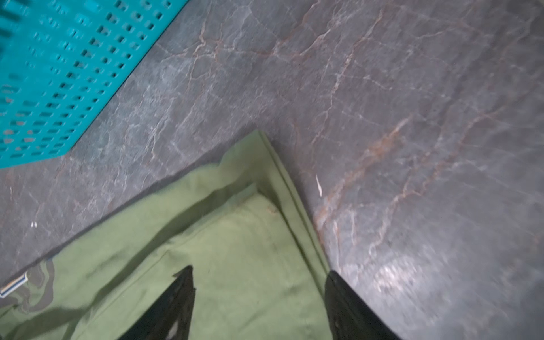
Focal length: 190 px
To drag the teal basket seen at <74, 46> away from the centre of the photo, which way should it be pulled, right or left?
left

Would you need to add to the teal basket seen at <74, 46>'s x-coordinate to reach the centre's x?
yes

